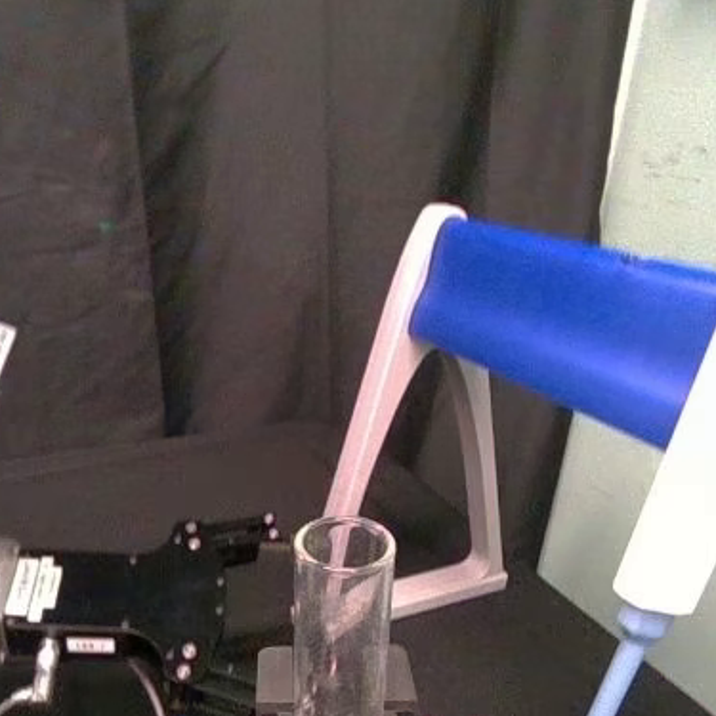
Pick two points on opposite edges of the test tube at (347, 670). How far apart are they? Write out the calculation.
Actual size: about 1.6 cm
Edge pixels: (295, 669), (385, 671)
Size in pixels = sqrt((385 - 295)^2 + (671 - 669)^2) = 90 px
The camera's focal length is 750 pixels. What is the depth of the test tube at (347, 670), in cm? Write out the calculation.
Depth = focal length * actual size / size in pixels = 750 * 1.6 / 90 = 13.3 cm
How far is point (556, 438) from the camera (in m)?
0.95
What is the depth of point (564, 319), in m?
0.34
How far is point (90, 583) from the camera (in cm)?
34.7
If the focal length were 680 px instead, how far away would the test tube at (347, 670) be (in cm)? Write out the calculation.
Depth = focal length * actual size / size in pixels = 680 * 1.6 / 90 = 12.1 cm
